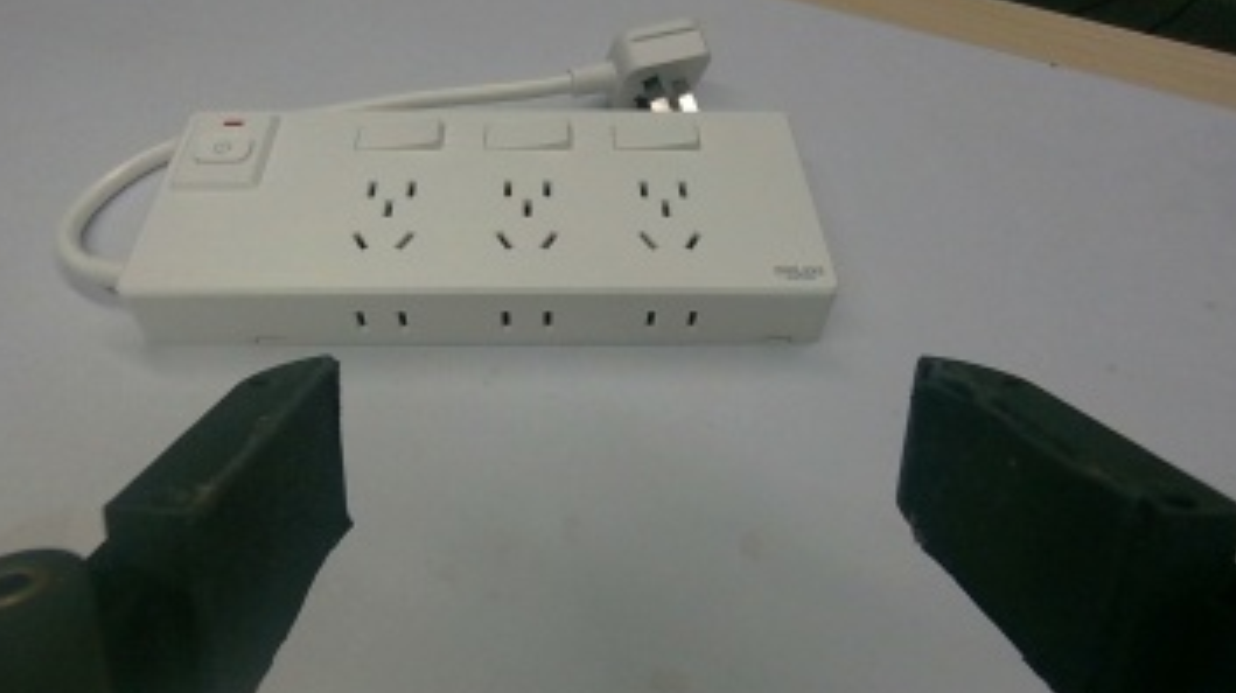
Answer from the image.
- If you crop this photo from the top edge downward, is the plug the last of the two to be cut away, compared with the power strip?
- no
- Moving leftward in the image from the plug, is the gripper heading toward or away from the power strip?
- toward
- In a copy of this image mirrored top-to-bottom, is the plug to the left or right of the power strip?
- right
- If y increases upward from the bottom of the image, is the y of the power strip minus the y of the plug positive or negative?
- negative
